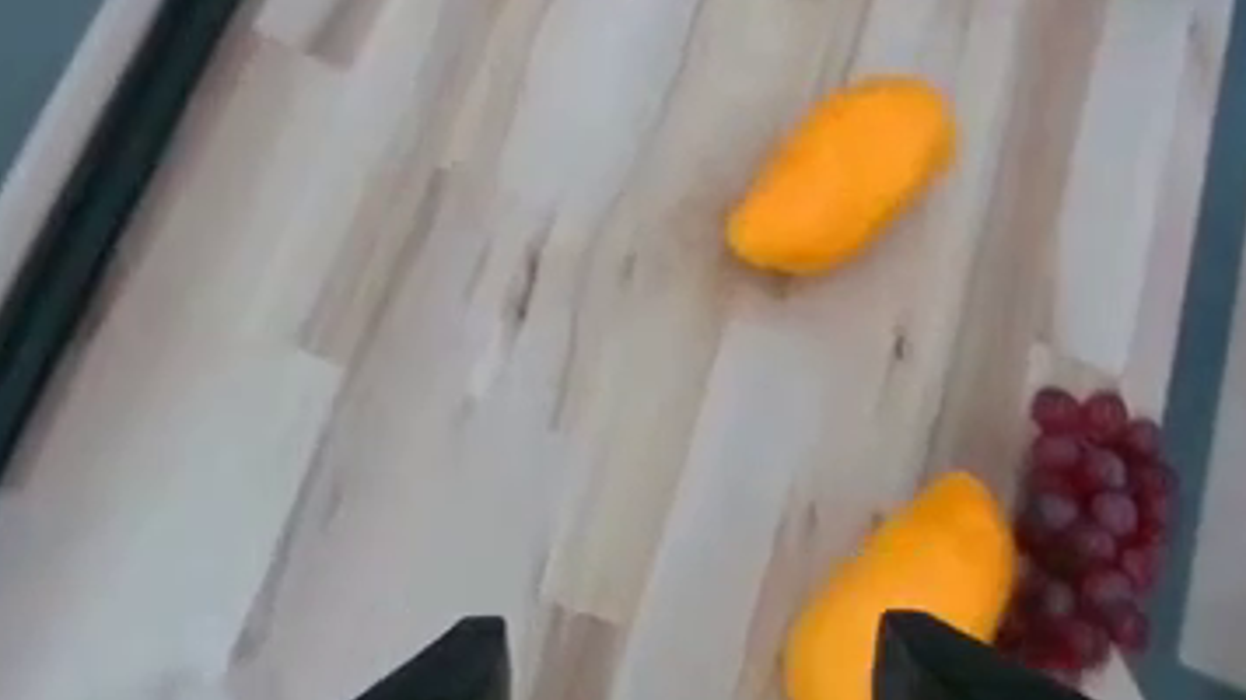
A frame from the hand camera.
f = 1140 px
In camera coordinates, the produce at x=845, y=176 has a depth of 43.5cm.
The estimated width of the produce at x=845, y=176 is 5.0cm.
